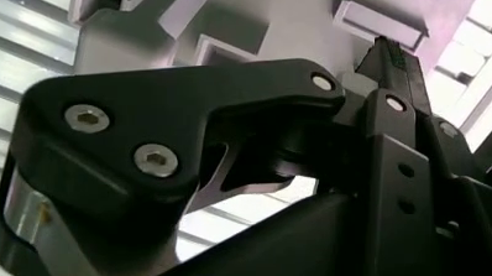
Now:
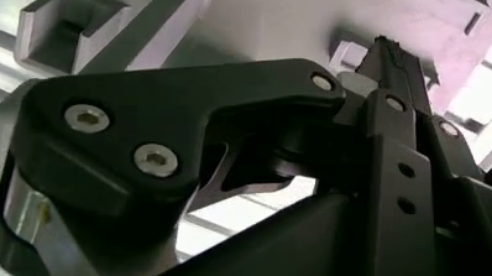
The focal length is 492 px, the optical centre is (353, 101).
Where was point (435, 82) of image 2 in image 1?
[425, 35]
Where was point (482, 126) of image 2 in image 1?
[471, 78]
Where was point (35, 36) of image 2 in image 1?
[84, 1]
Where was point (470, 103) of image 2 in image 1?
[458, 56]
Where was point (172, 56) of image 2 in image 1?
[195, 19]
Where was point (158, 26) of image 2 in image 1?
out of view
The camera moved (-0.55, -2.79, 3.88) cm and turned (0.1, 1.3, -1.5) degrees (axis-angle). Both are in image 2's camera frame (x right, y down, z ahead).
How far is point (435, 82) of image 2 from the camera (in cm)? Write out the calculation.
Match in image 1: (425, 35)
Lens distortion: small
With the camera's turn undone = (425, 35) rotated by (-0.1, -1.3, 1.5) degrees = (415, 38)
Disparity in y = 38 − 82 = -44 px
Pixels from centre = 38 − 101 = -63 px
Depth = (focal length × move down − pixels from centre × move ahead) ÷ disparity = (492 × (-2.79) − (-63) × 3.88) ÷ (-44) = (-1372.68 − (-244.44)) ÷ (-44) = -1128.24 ÷ (-44) = 25.6 cm
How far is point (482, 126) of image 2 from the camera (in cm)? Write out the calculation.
Match in image 1: (471, 78)
Lens distortion: small
With the camera's turn undone = (471, 78) rotated by (-0.1, -1.3, 1.5) degrees = (460, 82)
Disparity in y = 82 − 126 = -44 px
Pixels from centre = 82 − 101 = -19 px
Depth = (focal length × move down − pixels from centre × move ahead) ÷ disparity = (492 × (-2.79) − (-19) × 3.88) ÷ (-44) = (-1372.68 − (-73.72)) ÷ (-44) = -1298.96 ÷ (-44) = 29.5 cm
